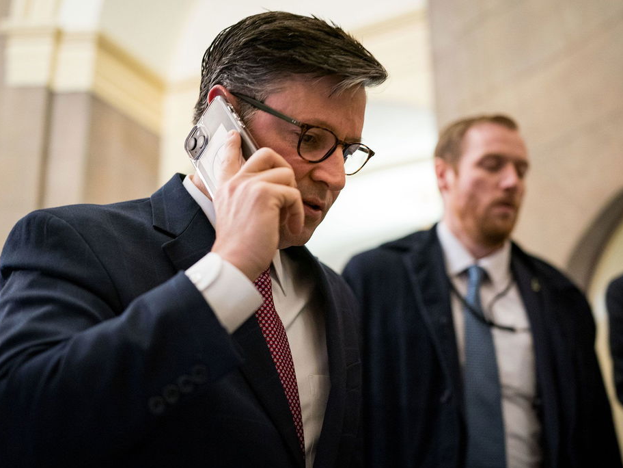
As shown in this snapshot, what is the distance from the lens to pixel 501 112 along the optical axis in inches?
203

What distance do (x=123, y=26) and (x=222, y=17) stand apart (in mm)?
1290

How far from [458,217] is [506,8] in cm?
274

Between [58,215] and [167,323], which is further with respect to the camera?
[58,215]

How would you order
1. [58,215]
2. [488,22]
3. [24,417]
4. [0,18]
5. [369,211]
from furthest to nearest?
1. [369,211]
2. [0,18]
3. [488,22]
4. [58,215]
5. [24,417]

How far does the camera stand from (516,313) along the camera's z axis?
284 centimetres

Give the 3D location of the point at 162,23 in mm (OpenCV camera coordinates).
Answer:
(-1695, -2397, 8656)

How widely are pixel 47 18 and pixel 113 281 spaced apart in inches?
274

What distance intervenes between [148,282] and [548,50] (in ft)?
13.7

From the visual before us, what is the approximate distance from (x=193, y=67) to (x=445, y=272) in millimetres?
6510

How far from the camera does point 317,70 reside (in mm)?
1587

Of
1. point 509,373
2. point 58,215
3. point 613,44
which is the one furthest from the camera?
point 613,44

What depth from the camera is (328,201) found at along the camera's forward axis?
5.39 feet

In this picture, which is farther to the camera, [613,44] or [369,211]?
[369,211]

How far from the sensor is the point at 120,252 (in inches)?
56.1

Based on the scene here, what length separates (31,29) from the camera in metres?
7.46

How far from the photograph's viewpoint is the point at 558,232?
15.7 ft

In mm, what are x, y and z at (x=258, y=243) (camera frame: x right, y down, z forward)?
(-87, 16, 1241)

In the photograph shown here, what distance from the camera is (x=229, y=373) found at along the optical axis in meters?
1.40

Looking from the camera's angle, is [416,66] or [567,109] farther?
[416,66]

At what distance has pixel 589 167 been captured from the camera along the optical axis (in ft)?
15.1

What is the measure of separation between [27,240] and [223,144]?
1.36 feet

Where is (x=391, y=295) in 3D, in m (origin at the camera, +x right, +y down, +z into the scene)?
(0.30, 0.23, 2.80)
